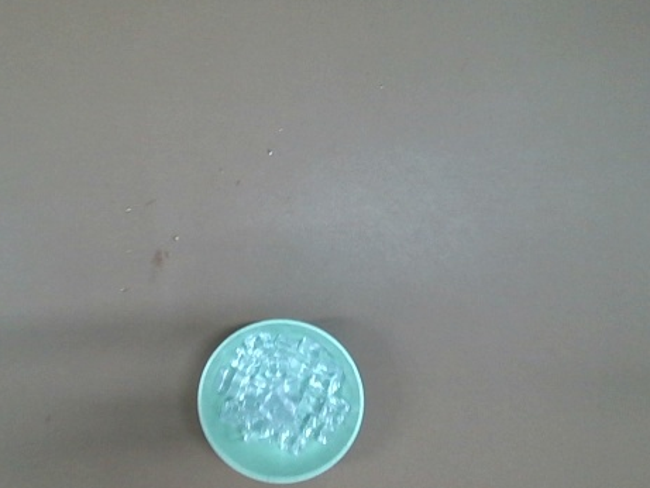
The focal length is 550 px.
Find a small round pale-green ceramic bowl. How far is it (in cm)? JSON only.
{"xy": [281, 398], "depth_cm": 47.1}
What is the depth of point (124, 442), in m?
0.503
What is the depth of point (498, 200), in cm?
47.4
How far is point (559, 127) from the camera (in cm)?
46.7
